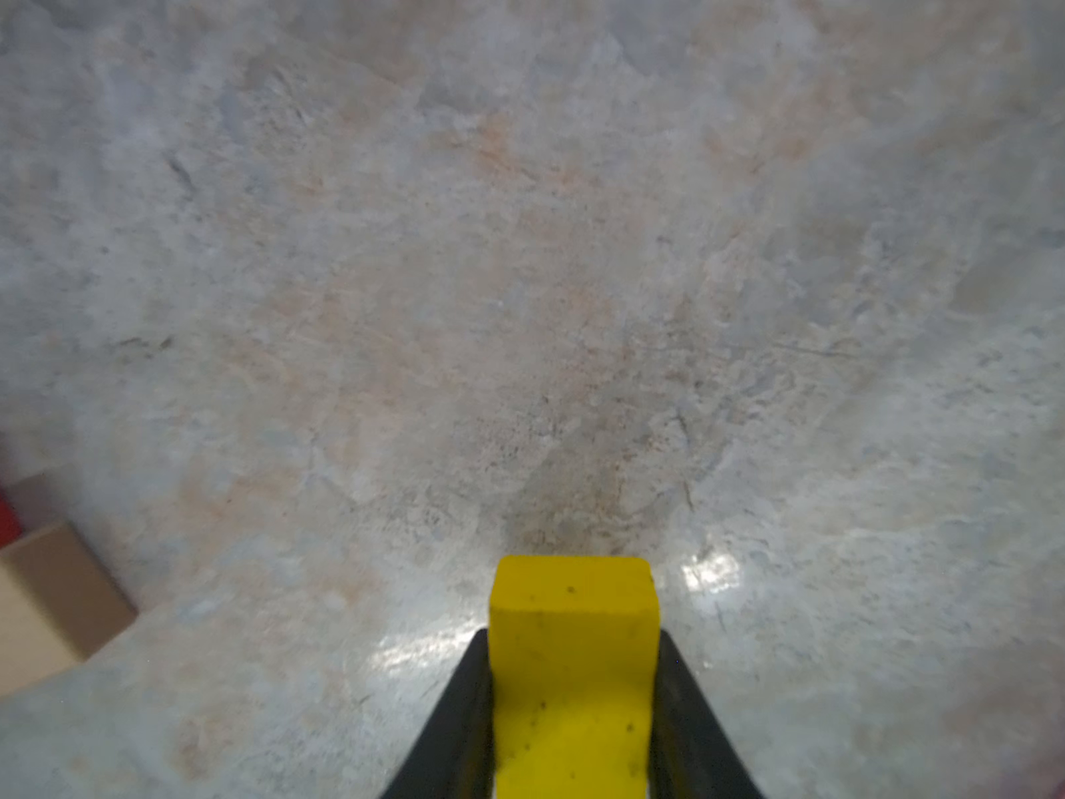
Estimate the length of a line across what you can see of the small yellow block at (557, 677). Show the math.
True size ~ 2.8 cm
Edge pixels: (493, 677), (654, 679)
Size in the image = sqrt((654 - 493)**2 + (679 - 677)**2) = 161 px
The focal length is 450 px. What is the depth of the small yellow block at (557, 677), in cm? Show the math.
Distance from the camera = focal length * true size / size in the image = 450 * 2.8 / 161 = 7.8 cm
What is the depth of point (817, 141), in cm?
8.4
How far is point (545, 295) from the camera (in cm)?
9.2
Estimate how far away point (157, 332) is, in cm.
9.6
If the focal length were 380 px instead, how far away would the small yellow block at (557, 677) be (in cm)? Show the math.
Distance from the camera = focal length * true size / size in the image = 380 * 2.8 / 161 = 6.6 cm
